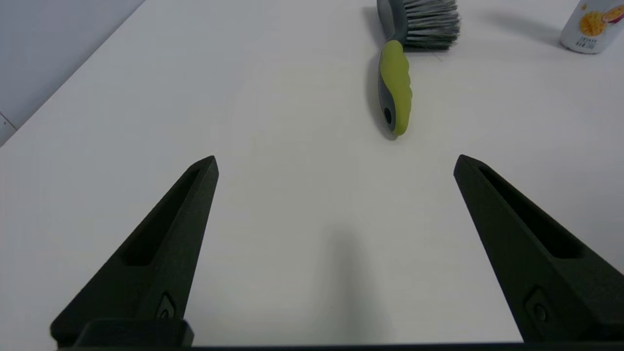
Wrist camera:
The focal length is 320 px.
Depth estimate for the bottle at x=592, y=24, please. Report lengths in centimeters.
33.5
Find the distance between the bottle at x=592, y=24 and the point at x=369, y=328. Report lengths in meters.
0.400
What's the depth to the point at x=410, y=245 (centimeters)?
20.0
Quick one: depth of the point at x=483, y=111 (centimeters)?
29.1
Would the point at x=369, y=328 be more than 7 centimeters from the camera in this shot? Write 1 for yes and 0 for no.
1
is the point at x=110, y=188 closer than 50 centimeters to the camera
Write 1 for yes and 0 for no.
1
